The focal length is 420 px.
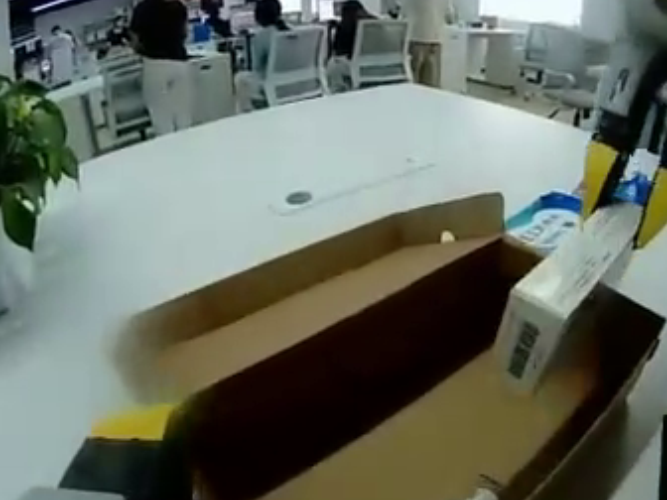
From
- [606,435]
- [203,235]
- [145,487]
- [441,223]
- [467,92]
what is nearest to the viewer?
[145,487]

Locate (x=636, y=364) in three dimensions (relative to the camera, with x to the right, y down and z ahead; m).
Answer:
(0.216, 0.090, 0.240)

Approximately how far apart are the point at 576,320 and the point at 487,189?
465mm

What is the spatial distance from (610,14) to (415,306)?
4.613 meters

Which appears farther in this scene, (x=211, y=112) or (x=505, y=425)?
(x=211, y=112)

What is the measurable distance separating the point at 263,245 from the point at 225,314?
154 mm

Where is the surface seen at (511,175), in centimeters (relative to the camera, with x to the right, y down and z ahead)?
(28.7, -12.1, 62.9)

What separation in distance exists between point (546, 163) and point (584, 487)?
59.3 cm

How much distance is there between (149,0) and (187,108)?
0.793 meters

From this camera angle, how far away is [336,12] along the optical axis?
10.825ft

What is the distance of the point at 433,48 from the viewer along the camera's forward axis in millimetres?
3344

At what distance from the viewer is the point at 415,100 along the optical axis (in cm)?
108.9

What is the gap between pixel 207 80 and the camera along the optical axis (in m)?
2.729

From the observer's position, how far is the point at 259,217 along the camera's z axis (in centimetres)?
57.7

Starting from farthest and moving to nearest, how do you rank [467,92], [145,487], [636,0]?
[467,92] > [636,0] > [145,487]

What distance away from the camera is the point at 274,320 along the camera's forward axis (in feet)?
1.067

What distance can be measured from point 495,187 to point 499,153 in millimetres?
159

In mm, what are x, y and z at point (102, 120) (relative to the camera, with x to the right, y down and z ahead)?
(-1825, -919, 2745)

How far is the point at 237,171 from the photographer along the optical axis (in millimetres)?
730

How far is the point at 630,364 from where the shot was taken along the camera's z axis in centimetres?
24.5

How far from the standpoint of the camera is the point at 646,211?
0.176 m

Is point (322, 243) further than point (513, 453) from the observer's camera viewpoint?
Yes

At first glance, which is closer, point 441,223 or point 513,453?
point 513,453
